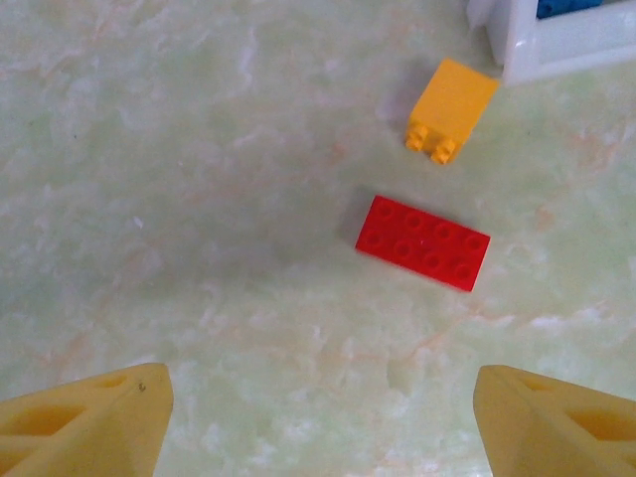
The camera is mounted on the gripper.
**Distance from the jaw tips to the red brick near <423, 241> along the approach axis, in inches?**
4.2 in from the fingertips.

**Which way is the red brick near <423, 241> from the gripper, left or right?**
Right for the red brick near <423, 241>.

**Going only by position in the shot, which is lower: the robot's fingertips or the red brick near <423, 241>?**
The robot's fingertips are lower in the shot.

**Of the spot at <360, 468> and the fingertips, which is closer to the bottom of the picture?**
The spot at <360, 468> is closer to the bottom edge than the fingertips.

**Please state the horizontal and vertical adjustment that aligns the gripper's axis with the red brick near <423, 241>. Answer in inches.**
You'd move 2.0 in to the right and 1.1 in down.

